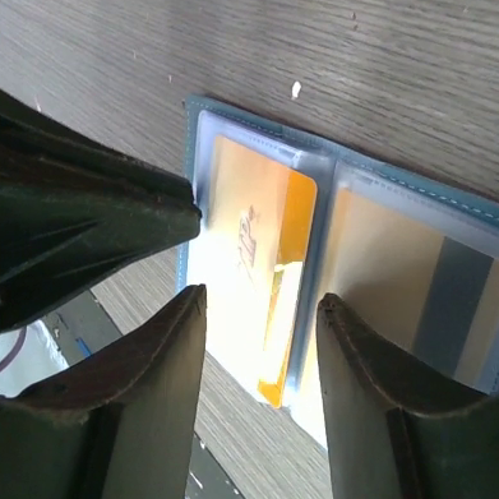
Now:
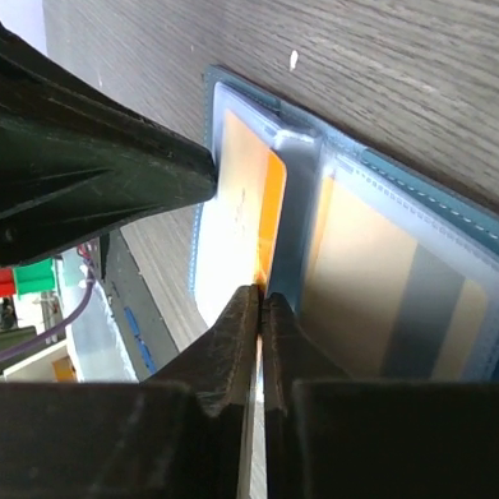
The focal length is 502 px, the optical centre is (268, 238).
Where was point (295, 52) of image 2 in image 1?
[297, 83]
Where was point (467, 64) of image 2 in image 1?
[476, 95]
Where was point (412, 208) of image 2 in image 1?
[437, 208]
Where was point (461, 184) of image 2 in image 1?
[473, 190]
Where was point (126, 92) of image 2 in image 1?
[78, 120]
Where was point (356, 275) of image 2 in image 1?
[381, 272]
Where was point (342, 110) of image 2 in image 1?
[352, 133]
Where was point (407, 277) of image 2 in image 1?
[435, 269]
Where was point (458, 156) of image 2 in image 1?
[470, 167]
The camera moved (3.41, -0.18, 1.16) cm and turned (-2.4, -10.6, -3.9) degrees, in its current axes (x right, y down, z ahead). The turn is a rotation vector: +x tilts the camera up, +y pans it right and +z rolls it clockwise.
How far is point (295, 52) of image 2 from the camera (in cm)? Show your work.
Same point in image 1: (297, 83)
Lens distortion: small
Without the rotation = (297, 83) rotated by (2.4, 10.6, 3.9) degrees = (405, 60)
Disparity in x = 405 - 295 = 110 px
Pixels from centre = 405 - 268 = 137 px
Depth = (focal length * move right - pixels from centre * move ahead) / disparity = (502 * 3.41 - 137 * 1.16) / 110 = (1711.82 - 158.92) / 110 = 1552.9 / 110 = 14.1 cm
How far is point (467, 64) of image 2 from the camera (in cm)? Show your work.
Same point in image 1: (476, 95)
Lens distortion: small
Without the rotation = (476, 95) rotated by (2.4, 10.6, 3.9) degrees = (611, 75)
Disparity in x = 611 - 467 = 144 px
Pixels from centre = 611 - 268 = 343 px
Depth = (focal length * move right - pixels from centre * move ahead) / disparity = (502 * 3.41 - 343 * 1.16) / 144 = (1711.82 - 397.88) / 144 = 1313.94 / 144 = 9.1 cm
